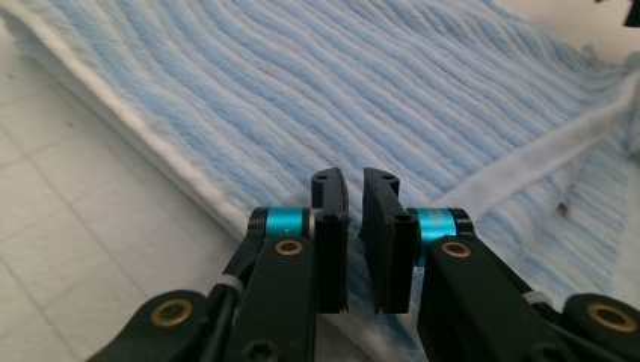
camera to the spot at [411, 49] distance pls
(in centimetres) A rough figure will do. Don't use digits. Eighteen centimetres
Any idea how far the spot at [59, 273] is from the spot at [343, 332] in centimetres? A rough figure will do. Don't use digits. Eight centimetres
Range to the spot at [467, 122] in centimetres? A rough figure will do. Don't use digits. Sixteen centimetres
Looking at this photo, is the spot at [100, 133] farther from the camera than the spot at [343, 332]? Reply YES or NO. YES
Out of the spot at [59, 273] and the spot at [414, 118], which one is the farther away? The spot at [414, 118]
